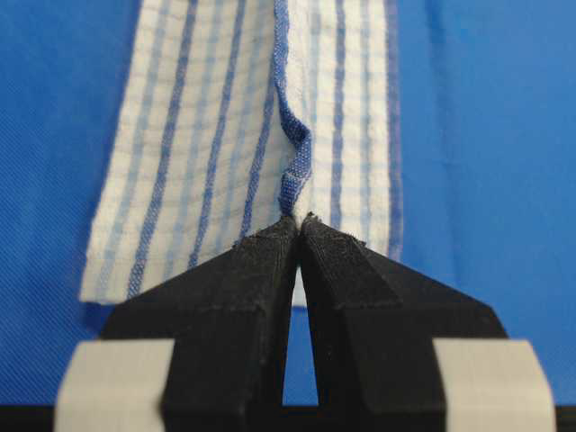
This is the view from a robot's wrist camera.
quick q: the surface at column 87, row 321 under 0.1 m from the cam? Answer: no
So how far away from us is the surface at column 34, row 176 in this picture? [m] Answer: Roughly 0.261 m from the viewpoint.
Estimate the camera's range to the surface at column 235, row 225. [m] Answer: The surface at column 235, row 225 sits about 0.252 m away.
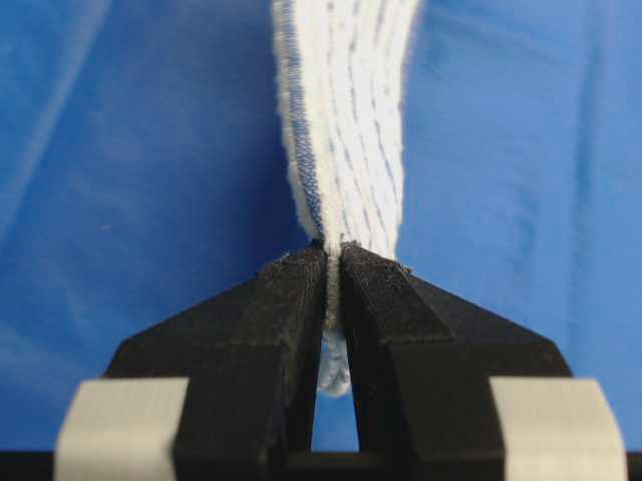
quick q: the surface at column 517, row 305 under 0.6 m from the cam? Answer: yes
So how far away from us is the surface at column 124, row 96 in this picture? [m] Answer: Roughly 0.341 m from the viewpoint.
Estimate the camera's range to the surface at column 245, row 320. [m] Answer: The surface at column 245, row 320 sits about 0.092 m away.
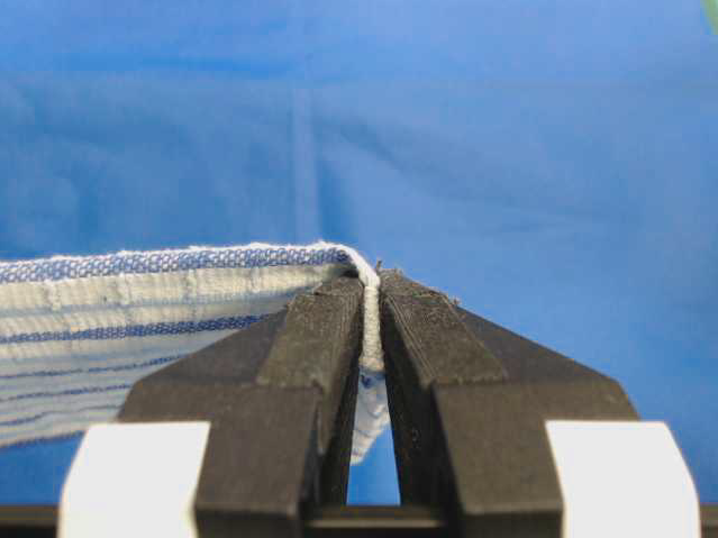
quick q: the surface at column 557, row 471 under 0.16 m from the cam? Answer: yes
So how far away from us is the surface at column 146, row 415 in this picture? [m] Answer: Roughly 0.076 m from the viewpoint.
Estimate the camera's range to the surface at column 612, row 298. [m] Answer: The surface at column 612, row 298 sits about 0.345 m away.
